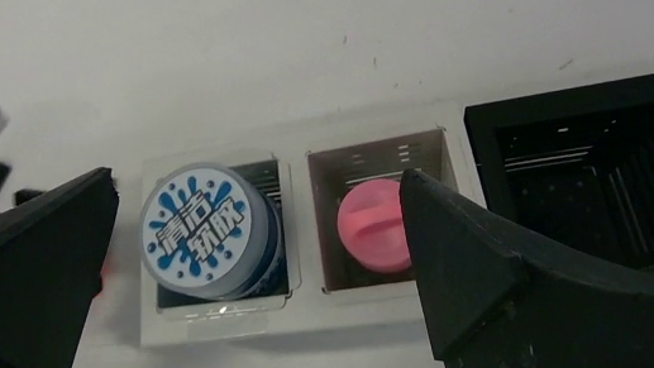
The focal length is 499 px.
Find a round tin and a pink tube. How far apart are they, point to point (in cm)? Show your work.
Round tin: pixel (208, 229), depth: about 23.7 cm
Pink tube: pixel (376, 225), depth: about 22.5 cm
Gap across the image: about 7.8 cm
Depth gap = 23.7 - 22.5 = 1.2 cm
Distance = sqrt(gap across the image^2 + depth gap^2) = sqrt(7.8^2 + 1.2^2) = 7.9 cm
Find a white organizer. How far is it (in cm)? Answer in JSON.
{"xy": [298, 223], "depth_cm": 26.1}
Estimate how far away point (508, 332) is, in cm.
8.0
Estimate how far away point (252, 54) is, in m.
0.471
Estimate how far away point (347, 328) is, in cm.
23.7
